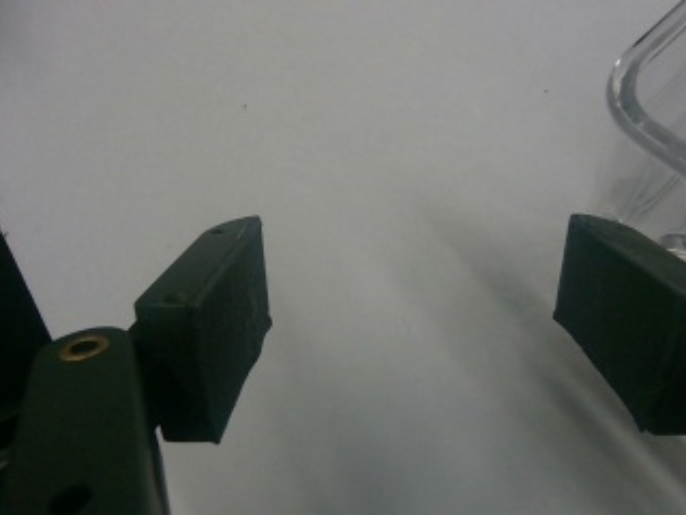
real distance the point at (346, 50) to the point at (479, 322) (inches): 4.5
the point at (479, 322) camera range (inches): 5.1
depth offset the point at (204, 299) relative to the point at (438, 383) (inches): -2.1
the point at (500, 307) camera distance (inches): 5.1
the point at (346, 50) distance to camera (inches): 7.0
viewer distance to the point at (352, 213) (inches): 6.1
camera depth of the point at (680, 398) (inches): 2.8
